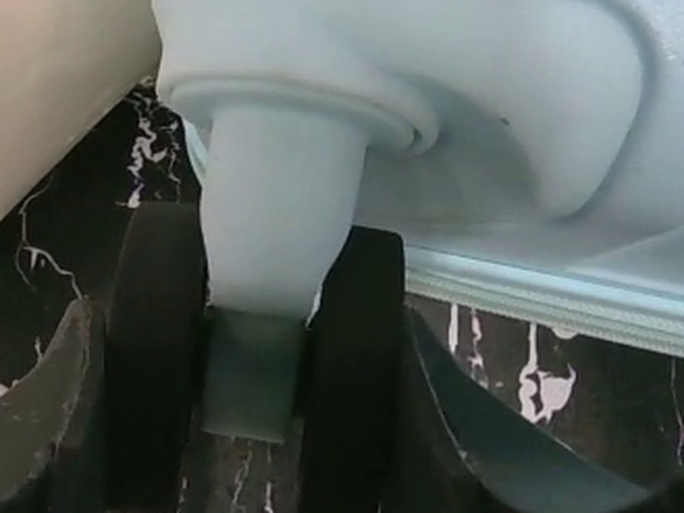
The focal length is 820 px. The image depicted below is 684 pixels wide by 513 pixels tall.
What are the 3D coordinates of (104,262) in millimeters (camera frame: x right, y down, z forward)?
(-106, 3, 358)

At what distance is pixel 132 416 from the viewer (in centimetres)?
9.1

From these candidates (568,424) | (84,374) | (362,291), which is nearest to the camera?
(84,374)

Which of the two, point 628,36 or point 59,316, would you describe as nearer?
point 628,36

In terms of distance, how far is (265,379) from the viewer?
0.123 meters

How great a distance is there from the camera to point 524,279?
0.186m

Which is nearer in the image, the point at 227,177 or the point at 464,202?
the point at 227,177

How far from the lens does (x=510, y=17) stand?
0.338ft

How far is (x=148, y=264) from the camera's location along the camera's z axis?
0.118m

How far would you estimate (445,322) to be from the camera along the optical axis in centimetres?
35.6

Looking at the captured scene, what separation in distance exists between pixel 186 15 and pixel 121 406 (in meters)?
0.055

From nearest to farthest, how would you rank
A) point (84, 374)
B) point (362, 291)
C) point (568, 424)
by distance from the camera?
1. point (84, 374)
2. point (362, 291)
3. point (568, 424)

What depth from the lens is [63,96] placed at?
229mm

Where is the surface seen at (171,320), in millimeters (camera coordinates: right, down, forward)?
(-24, 9, 113)

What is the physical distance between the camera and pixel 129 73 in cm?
25.9

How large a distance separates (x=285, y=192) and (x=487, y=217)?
4.3 centimetres

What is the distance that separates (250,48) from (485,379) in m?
0.270

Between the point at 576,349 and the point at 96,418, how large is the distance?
29.3 centimetres

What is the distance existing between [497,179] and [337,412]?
0.171 ft

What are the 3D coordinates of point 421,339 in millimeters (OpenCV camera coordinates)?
(11, 12, 117)

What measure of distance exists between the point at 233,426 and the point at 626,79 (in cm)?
7.5

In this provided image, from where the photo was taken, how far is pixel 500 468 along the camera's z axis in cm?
7.8

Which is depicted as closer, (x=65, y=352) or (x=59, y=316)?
(x=65, y=352)
